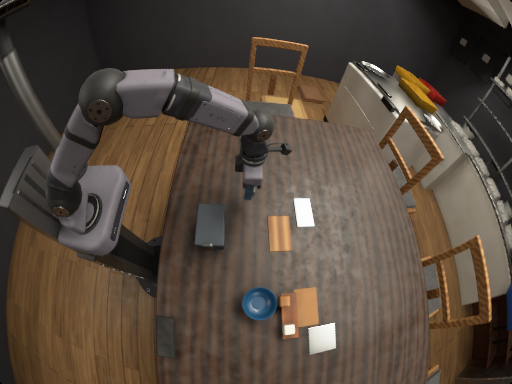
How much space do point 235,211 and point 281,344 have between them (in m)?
0.48

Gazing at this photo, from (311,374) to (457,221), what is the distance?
265.6 cm

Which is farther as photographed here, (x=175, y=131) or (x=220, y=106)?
(x=175, y=131)

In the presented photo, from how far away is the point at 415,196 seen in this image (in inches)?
72.83

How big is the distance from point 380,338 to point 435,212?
2367 mm

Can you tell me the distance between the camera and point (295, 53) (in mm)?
2645

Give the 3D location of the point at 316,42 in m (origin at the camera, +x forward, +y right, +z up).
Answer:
(2.428, 1.017, 2.513)

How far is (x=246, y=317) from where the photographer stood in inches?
19.42

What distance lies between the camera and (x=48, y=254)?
100.1 centimetres

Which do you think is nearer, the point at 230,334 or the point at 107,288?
the point at 230,334

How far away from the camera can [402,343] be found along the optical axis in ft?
1.43

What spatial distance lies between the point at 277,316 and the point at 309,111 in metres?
2.46

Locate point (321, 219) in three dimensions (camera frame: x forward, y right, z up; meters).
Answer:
(0.692, 0.248, -0.104)

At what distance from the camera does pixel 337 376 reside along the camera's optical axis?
388mm

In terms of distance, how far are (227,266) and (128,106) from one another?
514mm

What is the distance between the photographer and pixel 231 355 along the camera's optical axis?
42.3 cm

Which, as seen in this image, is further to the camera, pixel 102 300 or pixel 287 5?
pixel 287 5

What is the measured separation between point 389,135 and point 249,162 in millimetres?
1046

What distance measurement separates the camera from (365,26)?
2.00m

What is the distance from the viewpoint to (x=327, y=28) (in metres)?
2.17

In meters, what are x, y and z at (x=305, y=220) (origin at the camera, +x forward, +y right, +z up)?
(0.677, 0.180, -0.104)

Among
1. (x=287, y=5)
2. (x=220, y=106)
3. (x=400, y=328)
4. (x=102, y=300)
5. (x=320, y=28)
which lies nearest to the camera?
(x=220, y=106)

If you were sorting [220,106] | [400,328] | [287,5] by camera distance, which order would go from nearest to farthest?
[220,106] < [400,328] < [287,5]
